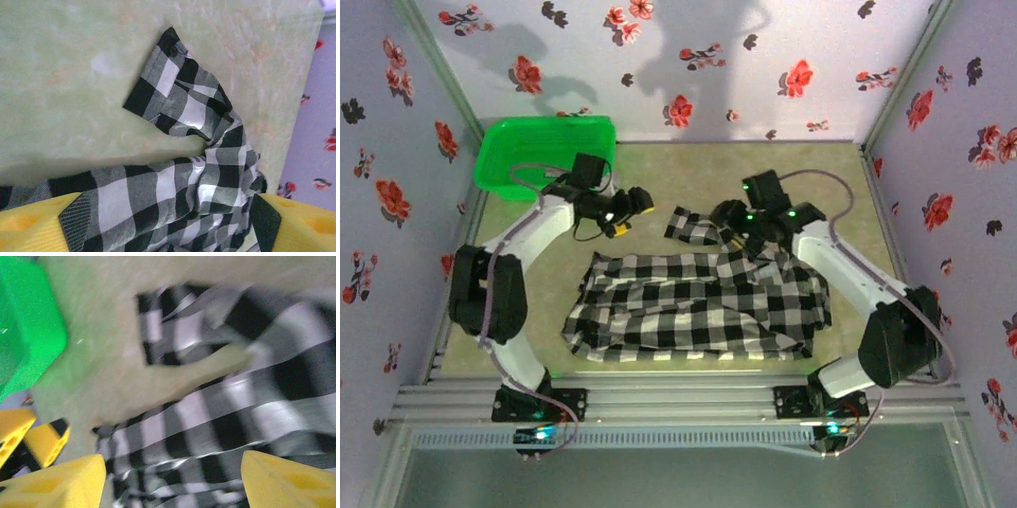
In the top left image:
Is the cuff at (159, 79) beyond where the jaws end up after a 40 cm advance along their pointing direction? Yes or no?

no

Horizontal alignment with the cuff at (159, 79) requires moving which way, left or right?

left

How far above or below the gripper's pointing line is the cuff at (159, 79) in the wrist camera image?

0.5 cm up

